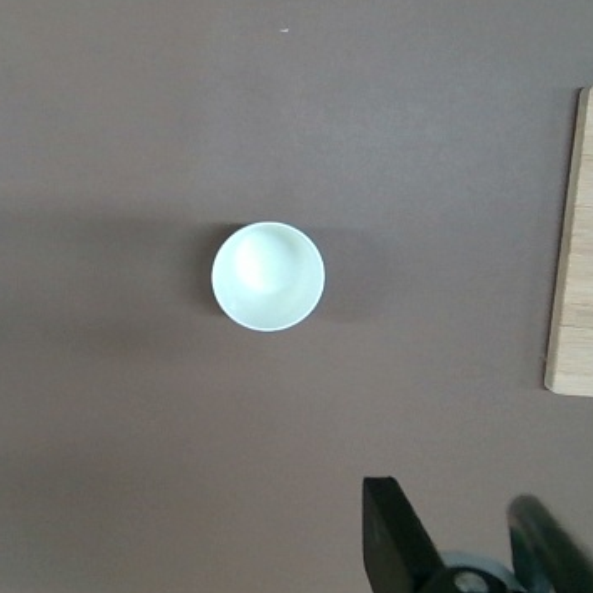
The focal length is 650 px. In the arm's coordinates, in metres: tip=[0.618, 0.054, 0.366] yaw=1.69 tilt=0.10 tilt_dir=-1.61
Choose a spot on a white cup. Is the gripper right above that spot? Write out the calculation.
White cup: pixel (267, 267)
Going straight down, the gripper lands at: (236, 286)
Offset right in the picture: about 0.024 m
Offset up in the picture: about 0.011 m
Picture right, in the arm's axes = (cos(yaw), sin(yaw)) = (cos(1.69), sin(1.69)) = (-0.119, 0.993)
Picture up, in the arm's axes = (-sin(yaw), cos(yaw)) = (-0.993, -0.119)
Move = offset right * picture right + offset up * picture up = 0.024 * (-0.119, 0.993) + 0.011 * (-0.993, -0.119) = (-0.014, 0.023) m
New position = tip + move = (0.618, 0.054) + (-0.014, 0.023) = (0.604, 0.077) m
Distance to move = sqrt((-0.014)^2 + 0.023^2) = 0.027 m
Lined up (within 0.02 m)? 0.027 >= 0.02, so no
